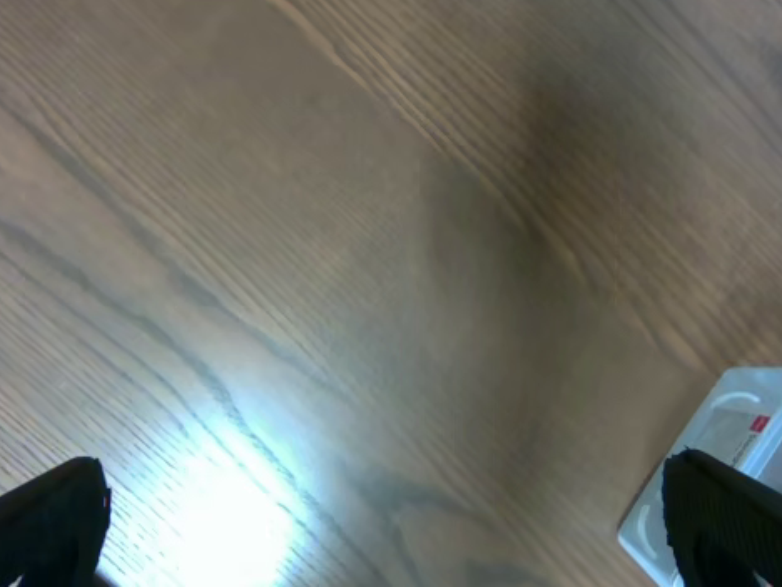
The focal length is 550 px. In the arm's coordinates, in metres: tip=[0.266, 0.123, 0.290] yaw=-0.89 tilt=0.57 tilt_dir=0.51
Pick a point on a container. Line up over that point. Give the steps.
Container: pixel (772, 408)
Going straight down, the gripper lands at: (356, 376)
Gap right in the picture: about 0.253 m
Gap up in the picture: about -0.013 m
Picture right, in the arm's axes = (cos(yaw), sin(yaw)) = (cos(-0.89), sin(-0.89)) = (0.629, -0.777)
Picture up, in the arm's axes = (-sin(yaw), cos(yaw)) = (0.777, 0.629)
Move = gap right * picture right + gap up * picture up = 0.253 * (0.629, -0.777) + (-0.013) * (0.777, 0.629) = (0.149, -0.205) m
New position = tip + move = (0.266, 0.123) + (0.149, -0.205) = (0.415, -0.082) m
Distance to move = sqrt(0.149^2 + (-0.205)^2) = 0.253 m
Lined up to begin with (within 0.02 m)? 0.253 >= 0.02, so no
